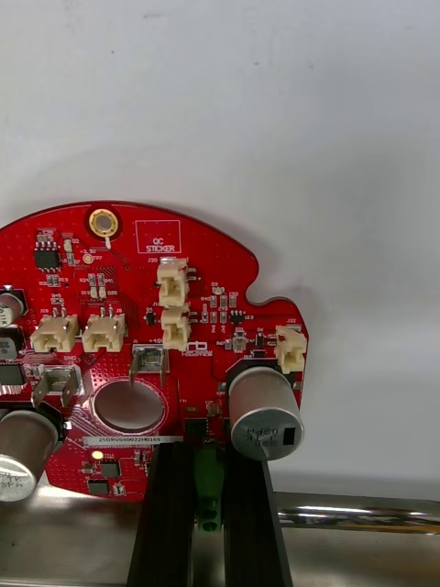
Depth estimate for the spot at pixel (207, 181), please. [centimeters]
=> approximately 8.3 cm
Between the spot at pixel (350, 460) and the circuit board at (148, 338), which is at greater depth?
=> the spot at pixel (350, 460)
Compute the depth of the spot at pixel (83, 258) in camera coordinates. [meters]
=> approximately 0.079 m
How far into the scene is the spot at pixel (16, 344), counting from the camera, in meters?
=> approximately 0.086 m
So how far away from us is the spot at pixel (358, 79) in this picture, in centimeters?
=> approximately 7.5 cm
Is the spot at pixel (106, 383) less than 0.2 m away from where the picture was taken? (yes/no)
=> yes
